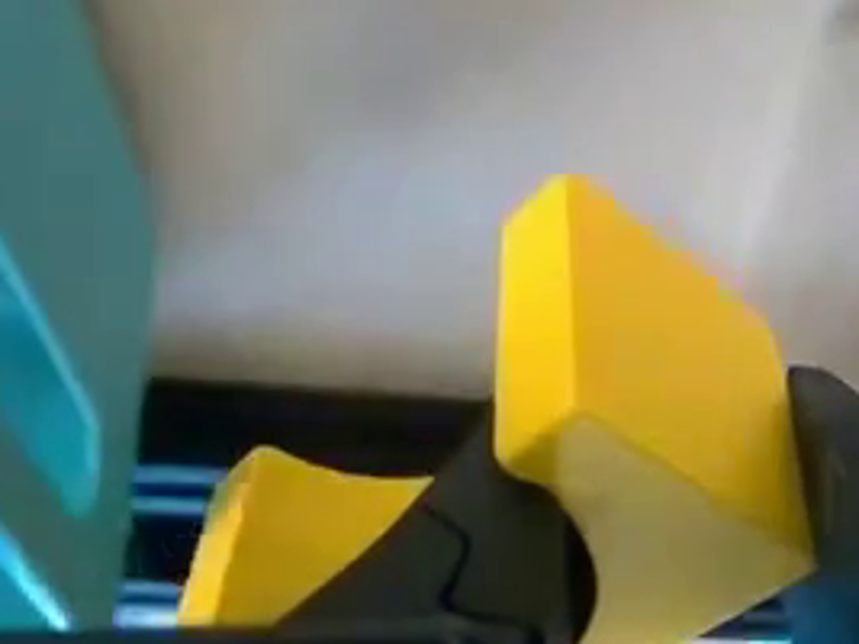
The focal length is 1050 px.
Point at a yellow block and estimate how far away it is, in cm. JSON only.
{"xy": [645, 410], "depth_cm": 8.4}
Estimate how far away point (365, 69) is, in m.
0.161
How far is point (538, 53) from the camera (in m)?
0.159
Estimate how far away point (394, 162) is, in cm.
17.6
